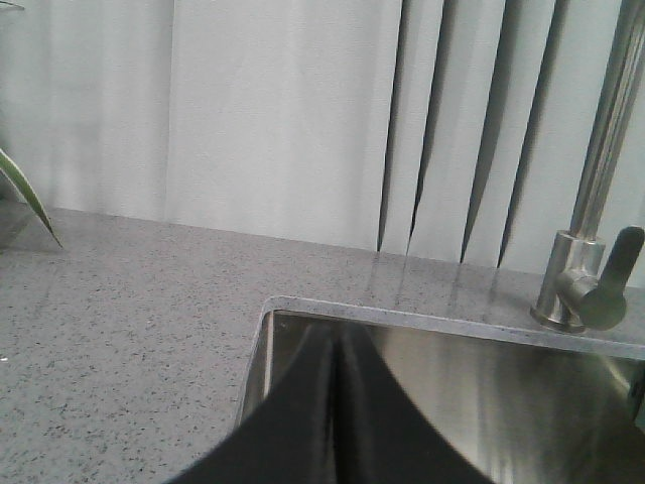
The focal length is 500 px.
From the tap at (596, 271) to the leaf at (25, 197) it is 52.3 cm.
Taking depth into account, the point at (515, 34) and the point at (239, 217) are 38.4 cm apart.
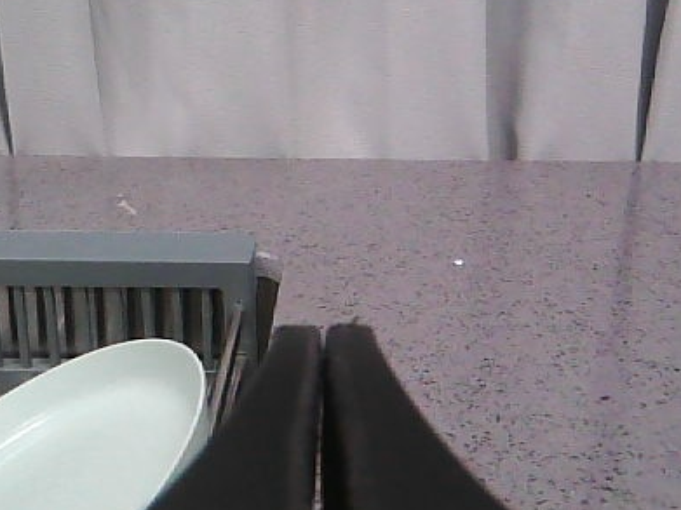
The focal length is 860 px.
From the point at (157, 4) to the point at (26, 444) it is 32.9 cm.
Taking depth into account, the point at (568, 446) and the point at (279, 79) are 36.8 cm apart.
